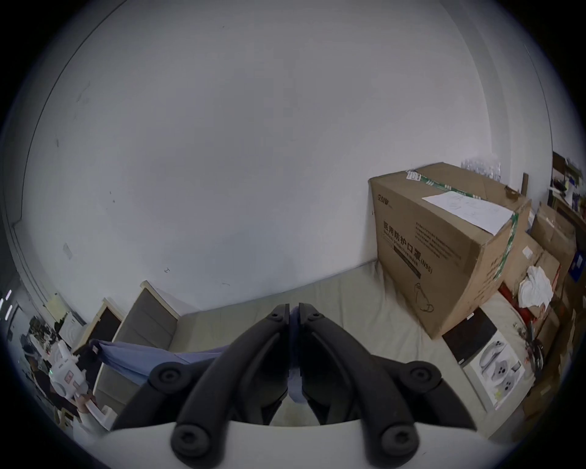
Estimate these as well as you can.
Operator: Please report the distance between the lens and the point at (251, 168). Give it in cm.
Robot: I'd say 69.7 cm.
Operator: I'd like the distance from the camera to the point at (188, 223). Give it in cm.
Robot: I'd say 77.3 cm.
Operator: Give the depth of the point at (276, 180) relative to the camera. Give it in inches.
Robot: 28.9 in from the camera.
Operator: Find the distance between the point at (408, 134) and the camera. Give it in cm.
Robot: Somewhere near 64.4 cm.
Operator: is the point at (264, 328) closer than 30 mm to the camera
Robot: No.
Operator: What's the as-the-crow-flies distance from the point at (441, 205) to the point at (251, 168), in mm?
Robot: The distance is about 736 mm.
